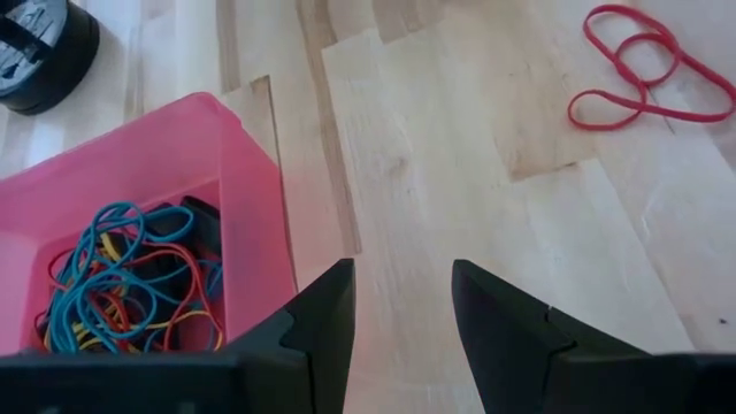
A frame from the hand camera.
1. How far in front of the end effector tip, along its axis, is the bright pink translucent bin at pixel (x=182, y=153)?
roughly 13.9 centimetres
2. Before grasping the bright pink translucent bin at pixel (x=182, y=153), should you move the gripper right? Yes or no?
no
